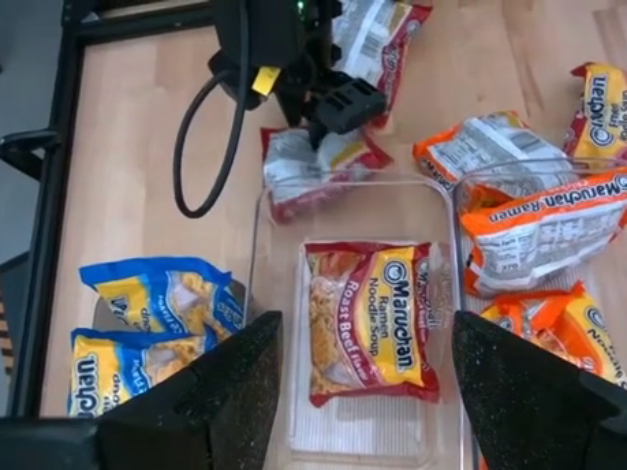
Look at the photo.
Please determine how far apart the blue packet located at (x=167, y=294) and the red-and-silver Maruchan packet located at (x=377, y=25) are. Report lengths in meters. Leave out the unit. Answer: 0.351
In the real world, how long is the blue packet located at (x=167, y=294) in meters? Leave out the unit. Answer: 0.117
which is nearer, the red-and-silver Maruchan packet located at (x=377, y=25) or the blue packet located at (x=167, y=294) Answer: blue packet
